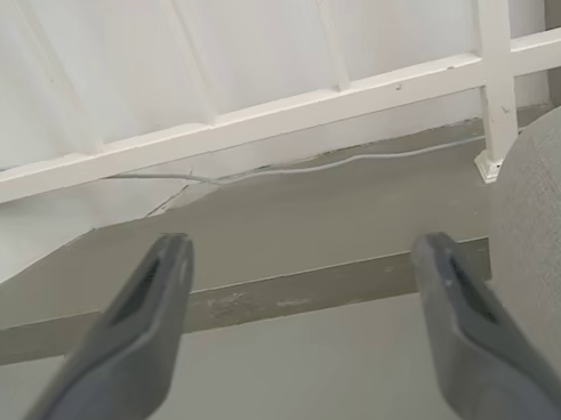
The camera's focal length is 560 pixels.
[INFO] pixel (135, 24) z-depth: 981 millimeters
[INFO] camera range to pixel (375, 19): 954 millimeters
[INFO] z offset pixel (114, 67) from pixel (506, 345): 937 millimeters
